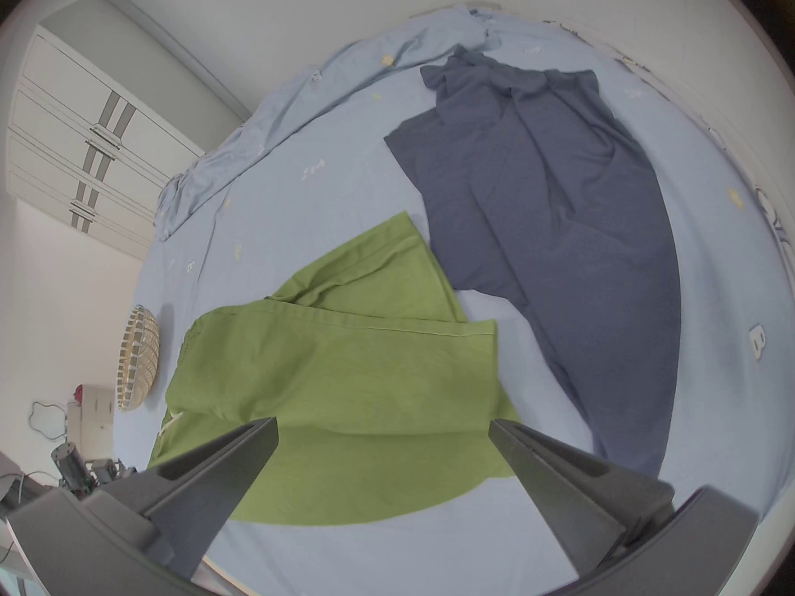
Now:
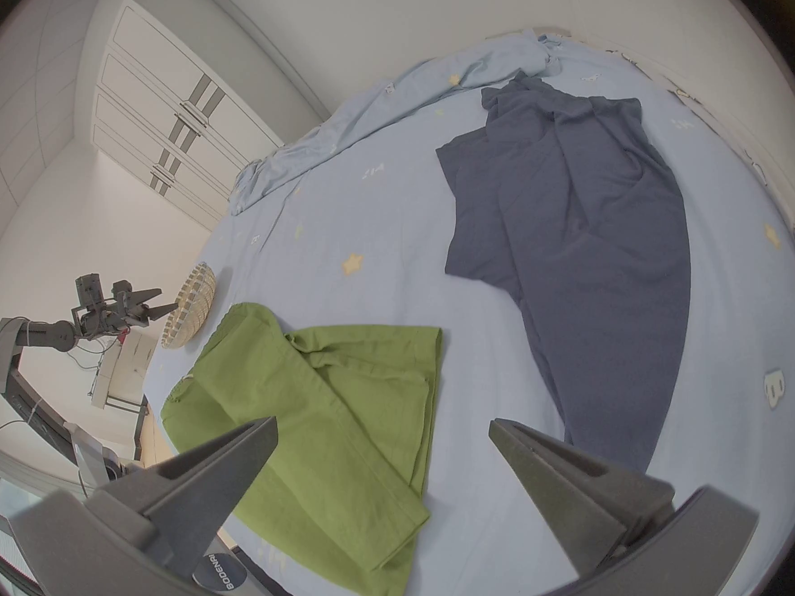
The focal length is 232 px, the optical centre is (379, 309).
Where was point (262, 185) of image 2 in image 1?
[188, 203]
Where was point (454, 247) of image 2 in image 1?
[435, 253]
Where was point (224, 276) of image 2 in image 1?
[166, 316]
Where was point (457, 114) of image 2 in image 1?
[398, 96]
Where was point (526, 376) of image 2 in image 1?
[545, 389]
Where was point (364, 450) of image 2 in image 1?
[390, 503]
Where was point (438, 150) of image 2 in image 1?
[386, 139]
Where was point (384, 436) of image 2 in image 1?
[409, 483]
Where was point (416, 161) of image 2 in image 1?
[362, 152]
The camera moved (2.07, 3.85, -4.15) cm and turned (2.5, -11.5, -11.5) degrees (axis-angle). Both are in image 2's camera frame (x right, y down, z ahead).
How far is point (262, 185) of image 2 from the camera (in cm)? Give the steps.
Match in image 1: (188, 203)
Lens distortion: too large to triangulate
Depth ~ 80.5 cm
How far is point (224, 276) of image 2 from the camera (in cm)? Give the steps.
Match in image 1: (166, 316)
Lens distortion: too large to triangulate
Depth ~ 61.5 cm
